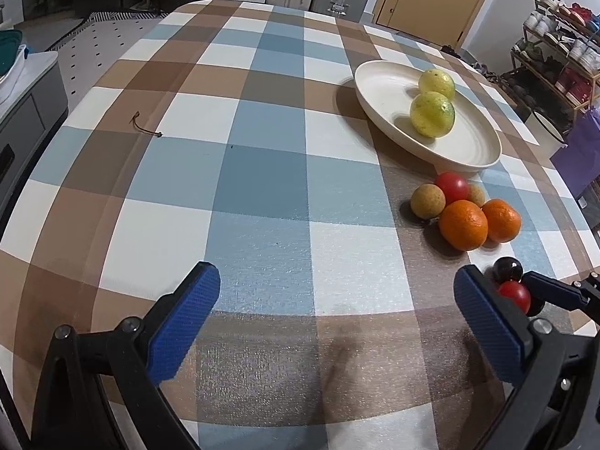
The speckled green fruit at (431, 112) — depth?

264 millimetres, roughly.

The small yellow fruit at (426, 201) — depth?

206 millimetres, roughly.

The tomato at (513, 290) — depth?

168 millimetres, roughly.

